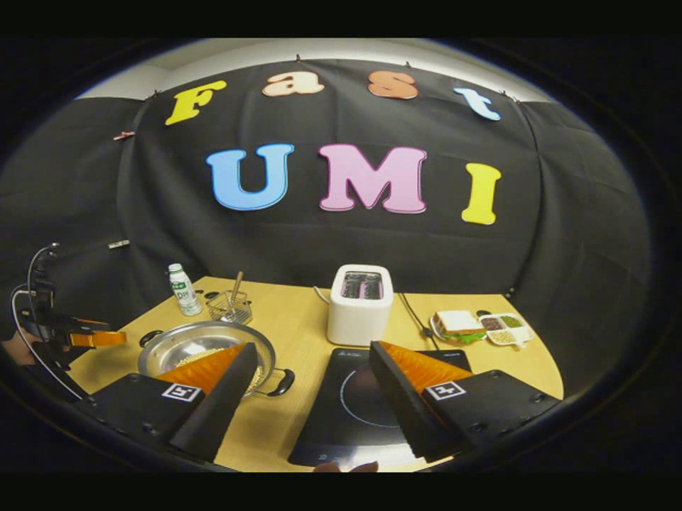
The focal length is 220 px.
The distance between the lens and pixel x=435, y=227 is 0.69 m.
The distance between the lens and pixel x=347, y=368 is 0.33 m.
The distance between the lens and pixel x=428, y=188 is 0.64 m.
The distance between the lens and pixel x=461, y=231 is 0.68 m.
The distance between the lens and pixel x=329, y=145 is 0.61 m.
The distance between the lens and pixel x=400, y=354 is 0.12 m.
